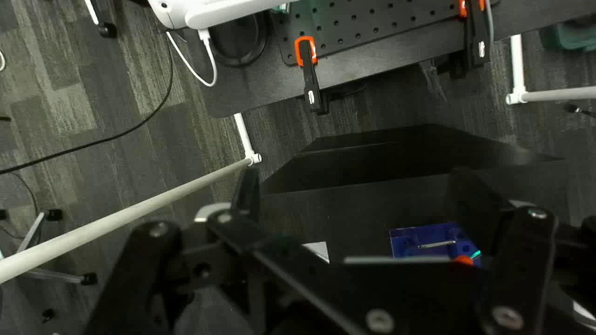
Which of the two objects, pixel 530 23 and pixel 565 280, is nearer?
pixel 565 280

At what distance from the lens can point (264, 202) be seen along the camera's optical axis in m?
0.637

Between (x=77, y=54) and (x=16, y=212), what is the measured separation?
105.5 centimetres

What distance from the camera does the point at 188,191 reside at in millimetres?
1077

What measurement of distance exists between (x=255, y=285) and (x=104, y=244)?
7.069 ft

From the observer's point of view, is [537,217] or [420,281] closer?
[420,281]

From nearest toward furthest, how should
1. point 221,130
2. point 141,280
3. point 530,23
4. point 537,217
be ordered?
1. point 141,280
2. point 537,217
3. point 530,23
4. point 221,130

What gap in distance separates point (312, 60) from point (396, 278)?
531 millimetres

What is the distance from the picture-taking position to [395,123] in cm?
151.9

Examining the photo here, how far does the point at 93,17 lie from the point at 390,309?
79.86 inches

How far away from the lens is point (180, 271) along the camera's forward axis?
0.359 feet

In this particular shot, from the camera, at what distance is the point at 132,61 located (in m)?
1.714

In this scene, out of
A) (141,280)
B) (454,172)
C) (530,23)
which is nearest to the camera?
(141,280)

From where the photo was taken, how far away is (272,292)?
3.96 inches

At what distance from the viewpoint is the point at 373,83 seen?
1512mm

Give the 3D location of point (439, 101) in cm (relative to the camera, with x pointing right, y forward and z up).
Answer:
(59.7, 146.1, 28.9)

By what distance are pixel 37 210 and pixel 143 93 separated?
102.4cm

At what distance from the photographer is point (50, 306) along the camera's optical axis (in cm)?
208.3

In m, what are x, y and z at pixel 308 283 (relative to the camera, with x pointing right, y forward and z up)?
(0.002, 0.078, -0.026)

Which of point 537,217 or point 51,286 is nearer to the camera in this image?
point 537,217

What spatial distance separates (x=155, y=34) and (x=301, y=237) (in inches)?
58.10

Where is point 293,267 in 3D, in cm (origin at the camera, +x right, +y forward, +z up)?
(-0.1, 8.3, -2.4)

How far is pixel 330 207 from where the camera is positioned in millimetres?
608
